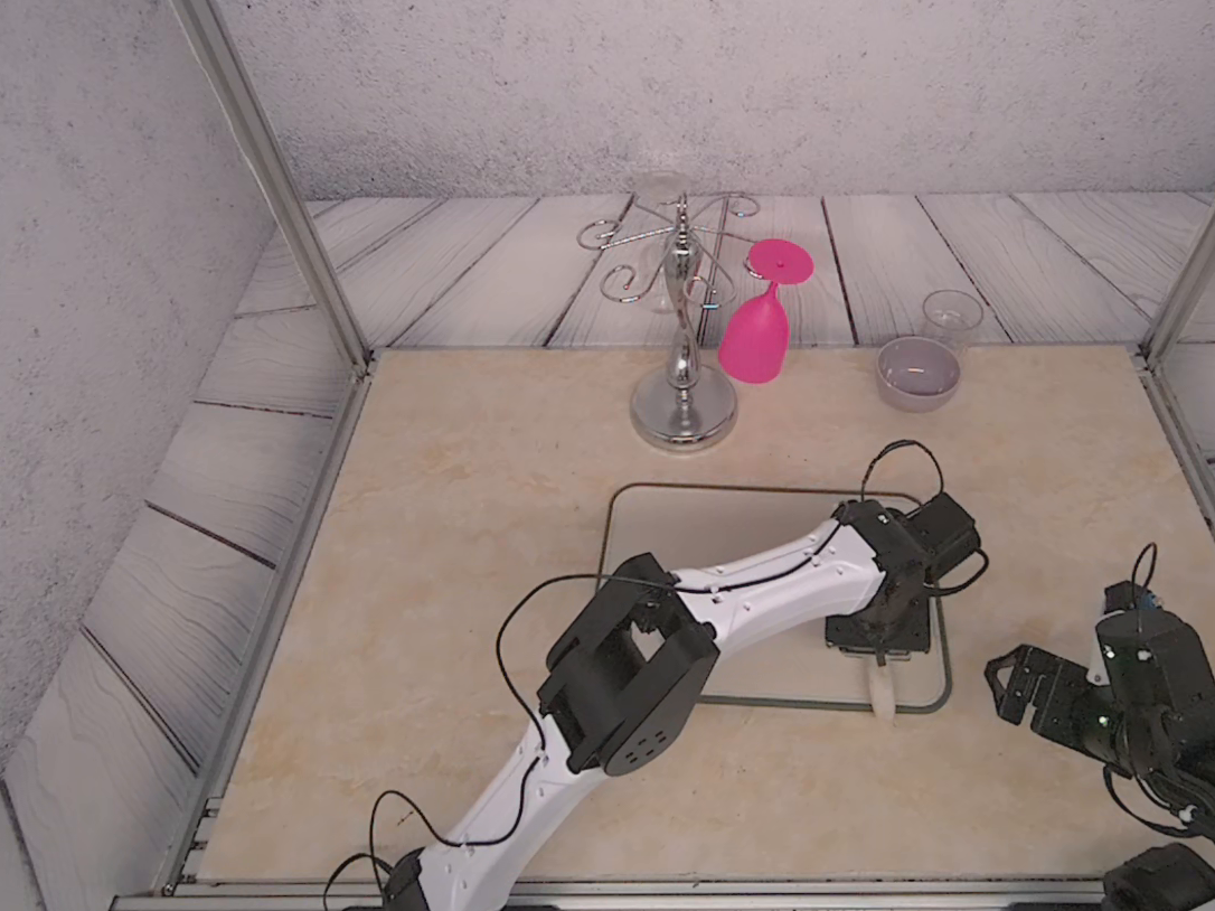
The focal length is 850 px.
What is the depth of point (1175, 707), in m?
0.57
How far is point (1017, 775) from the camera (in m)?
0.85
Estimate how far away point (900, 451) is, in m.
0.79
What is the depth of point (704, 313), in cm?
123.4
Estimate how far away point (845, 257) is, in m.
1.15
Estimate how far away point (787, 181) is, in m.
1.07
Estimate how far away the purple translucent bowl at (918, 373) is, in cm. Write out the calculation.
Physical size ≈ 11.4 cm
Opposite edges: (875, 373), (960, 373)
Size in pixels = 960 − 875 = 85 px
Distance = focal length × physical size / size in pixels = 850 × 11.4 / 85 = 114.0 cm
